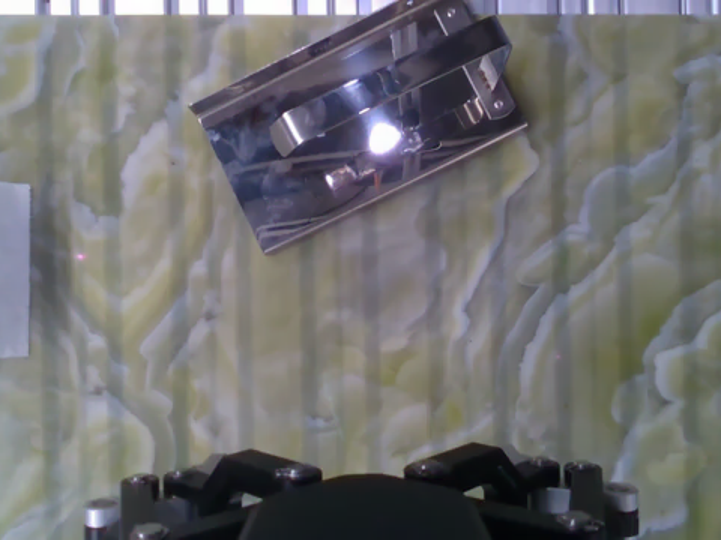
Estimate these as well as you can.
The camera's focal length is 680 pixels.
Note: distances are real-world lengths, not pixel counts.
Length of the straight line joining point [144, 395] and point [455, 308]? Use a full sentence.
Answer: The direct distance between point [144, 395] and point [455, 308] works out to 7.9 inches.
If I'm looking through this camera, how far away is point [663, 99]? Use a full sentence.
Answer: The estimated depth of point [663, 99] from the camera is 16.6 inches.
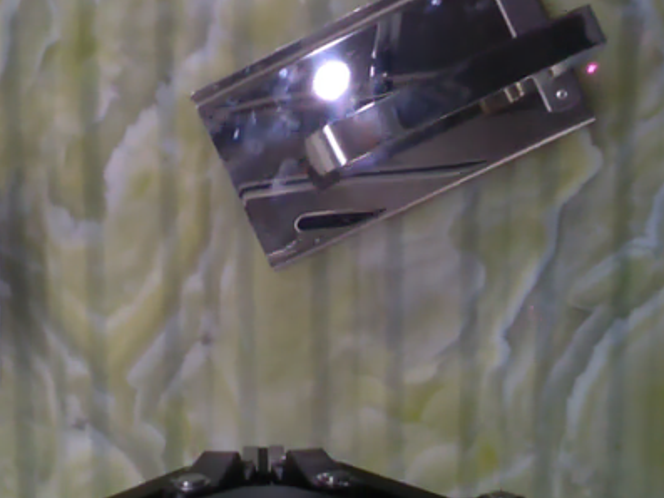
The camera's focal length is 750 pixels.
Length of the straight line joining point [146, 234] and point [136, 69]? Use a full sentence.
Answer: The direct distance between point [146, 234] and point [136, 69] works out to 3.4 inches.
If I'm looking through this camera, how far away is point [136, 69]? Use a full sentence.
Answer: The estimated depth of point [136, 69] from the camera is 15.0 inches.
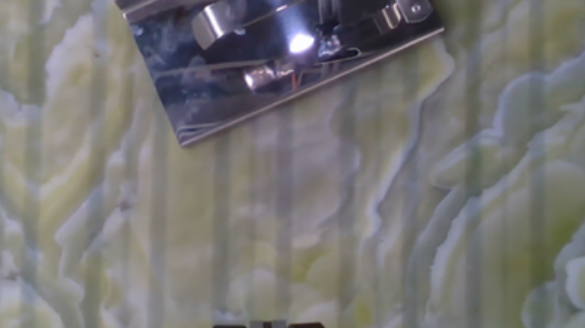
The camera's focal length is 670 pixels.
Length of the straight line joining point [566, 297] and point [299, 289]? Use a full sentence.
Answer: The direct distance between point [566, 297] and point [299, 289] works out to 6.6 inches.
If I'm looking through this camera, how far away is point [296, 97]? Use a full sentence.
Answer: The estimated depth of point [296, 97] from the camera is 16.8 inches.
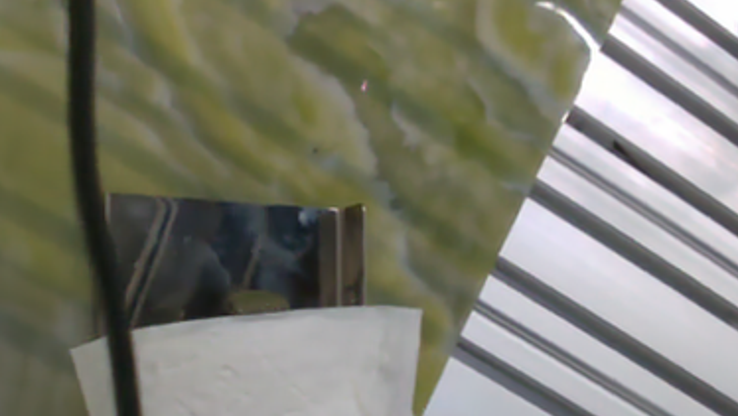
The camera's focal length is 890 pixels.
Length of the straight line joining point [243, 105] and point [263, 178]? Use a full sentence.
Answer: The direct distance between point [243, 105] and point [263, 178] works out to 1.2 inches.
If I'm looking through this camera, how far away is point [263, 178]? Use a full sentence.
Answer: The estimated depth of point [263, 178] from the camera is 14.0 inches.
